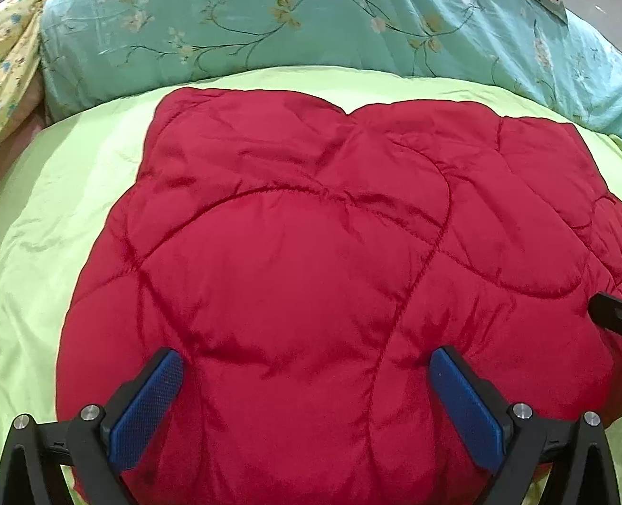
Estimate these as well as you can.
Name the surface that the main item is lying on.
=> A pale green sheet, likely on a bed
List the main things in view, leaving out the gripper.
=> Red quilted fabric, pale green sheet, teal floral fabric, yellow patterned fabric
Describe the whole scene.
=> A red quilted, padded piece of fabric lies spread out on a pale green sheet. Behind it is a teal fabric item with a floral pattern, and a bit of yellow patterned fabric shows at the upper left. Black gripper fingers with blue pads reach in from the bottom of the view.
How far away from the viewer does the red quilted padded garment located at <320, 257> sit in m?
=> Relative to the camera, the red quilted padded garment located at <320, 257> sits at a depth of 0.116m.
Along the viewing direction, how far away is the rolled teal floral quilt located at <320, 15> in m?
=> The distance from the camera to the rolled teal floral quilt located at <320, 15> is 0.373m.
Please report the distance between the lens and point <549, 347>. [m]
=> From the look of it, point <549, 347> is 0.090m from the camera.
